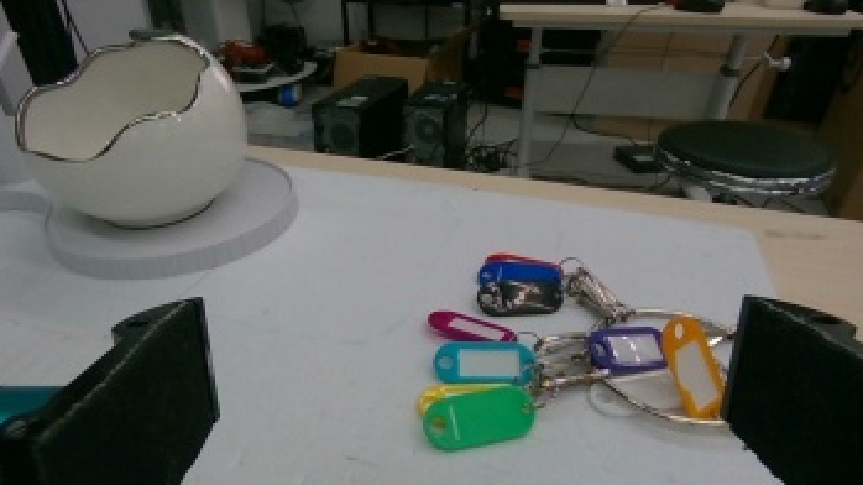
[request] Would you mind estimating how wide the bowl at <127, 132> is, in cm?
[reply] 12.7 centimeters wide.
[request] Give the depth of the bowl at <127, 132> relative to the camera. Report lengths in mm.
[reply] 286 millimeters, roughly.
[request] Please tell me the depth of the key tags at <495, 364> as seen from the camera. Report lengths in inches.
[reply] Roughly 9.8 inches.
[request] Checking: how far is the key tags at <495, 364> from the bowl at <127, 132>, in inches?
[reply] Just about 9.0 inches.
